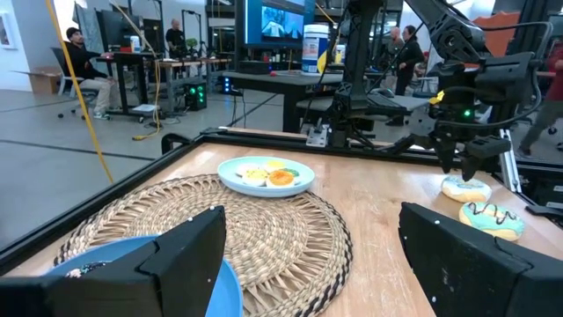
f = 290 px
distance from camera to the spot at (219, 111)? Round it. Depth: 458 centimeters.
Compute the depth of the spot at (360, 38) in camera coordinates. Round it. About 64 centimeters.
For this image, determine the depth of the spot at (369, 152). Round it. It's 72 centimeters away.
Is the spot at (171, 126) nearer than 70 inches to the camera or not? No
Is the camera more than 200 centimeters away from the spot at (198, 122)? Yes
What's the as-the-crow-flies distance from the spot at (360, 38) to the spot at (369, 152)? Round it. Roughly 27 centimeters in a straight line.
